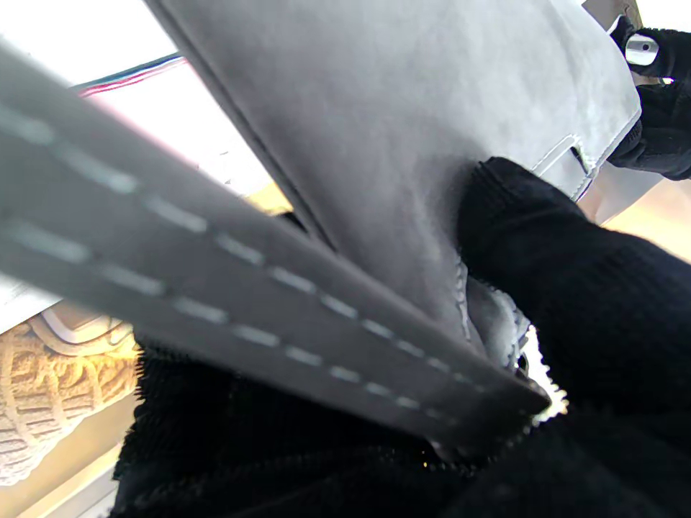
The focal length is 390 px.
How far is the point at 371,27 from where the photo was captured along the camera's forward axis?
0.09 meters

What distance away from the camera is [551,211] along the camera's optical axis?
0.08 meters

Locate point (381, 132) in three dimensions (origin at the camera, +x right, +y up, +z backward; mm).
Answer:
(8, 29, -90)

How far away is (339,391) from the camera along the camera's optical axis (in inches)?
2.62

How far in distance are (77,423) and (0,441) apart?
76mm

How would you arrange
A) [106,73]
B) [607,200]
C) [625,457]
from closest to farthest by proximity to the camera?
[625,457]
[106,73]
[607,200]

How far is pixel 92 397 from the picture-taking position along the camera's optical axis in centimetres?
47.2

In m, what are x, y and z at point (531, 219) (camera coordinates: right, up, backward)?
(0.038, 0.008, -0.078)

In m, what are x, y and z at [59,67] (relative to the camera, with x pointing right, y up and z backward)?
(-0.124, 0.083, -0.175)

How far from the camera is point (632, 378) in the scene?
0.05 m

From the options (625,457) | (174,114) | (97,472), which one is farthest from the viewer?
(97,472)

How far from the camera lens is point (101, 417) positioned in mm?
467

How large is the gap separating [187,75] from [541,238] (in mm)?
230

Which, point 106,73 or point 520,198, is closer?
point 520,198

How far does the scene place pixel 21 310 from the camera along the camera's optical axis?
0.45 meters

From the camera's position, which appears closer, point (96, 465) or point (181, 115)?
point (181, 115)

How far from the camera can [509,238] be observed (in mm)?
79

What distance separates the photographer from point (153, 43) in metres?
0.20

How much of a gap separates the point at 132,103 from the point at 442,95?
19.8 centimetres

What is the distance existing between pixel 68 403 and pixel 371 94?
0.54 metres

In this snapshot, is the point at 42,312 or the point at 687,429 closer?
the point at 687,429

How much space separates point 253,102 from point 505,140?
74mm
